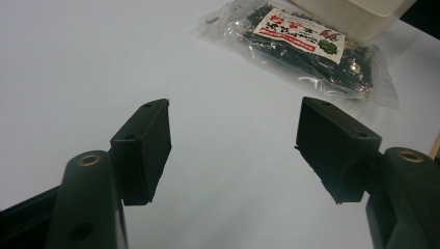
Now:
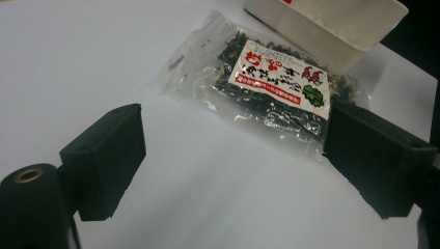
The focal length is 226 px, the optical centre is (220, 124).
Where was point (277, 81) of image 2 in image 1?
[296, 35]
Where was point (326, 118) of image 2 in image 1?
[337, 62]
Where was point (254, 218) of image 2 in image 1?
[265, 122]
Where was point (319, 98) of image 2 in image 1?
[333, 48]
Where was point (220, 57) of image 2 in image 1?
[249, 18]
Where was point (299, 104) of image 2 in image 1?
[313, 51]
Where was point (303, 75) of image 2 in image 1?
[321, 34]
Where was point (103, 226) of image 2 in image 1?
hidden
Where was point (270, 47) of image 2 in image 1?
[294, 15]
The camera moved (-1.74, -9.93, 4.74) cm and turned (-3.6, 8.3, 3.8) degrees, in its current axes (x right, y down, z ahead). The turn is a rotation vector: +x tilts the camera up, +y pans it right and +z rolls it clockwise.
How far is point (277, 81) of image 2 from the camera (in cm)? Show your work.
Match in image 1: (296, 35)
Lens distortion: small
Corrected for the turn = (296, 35) rotated by (3.6, -8.3, -3.8) degrees = (256, 18)
Disparity in y = 18 - 81 = -63 px
Pixels from centre = 18 - 124 = -106 px
Depth = (focal length * move down - pixels from centre * move ahead) / disparity = (226 * (-9.93) - (-106) * 4.74) / (-63) = (-2244.18 - (-502.44)) / (-63) = -1741.74 / (-63) = 27.6 cm
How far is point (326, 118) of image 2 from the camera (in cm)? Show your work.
Match in image 1: (337, 62)
Lens distortion: small
Corrected for the turn = (337, 62) rotated by (3.6, -8.3, -3.8) degrees = (295, 44)
Disparity in y = 44 - 118 = -74 px
Pixels from centre = 44 - 124 = -80 px
Depth = (focal length * move down - pixels from centre * move ahead) / disparity = (226 * (-9.93) - (-80) * 4.74) / (-74) = (-2244.18 - (-379.2)) / (-74) = -1864.98 / (-74) = 25.2 cm
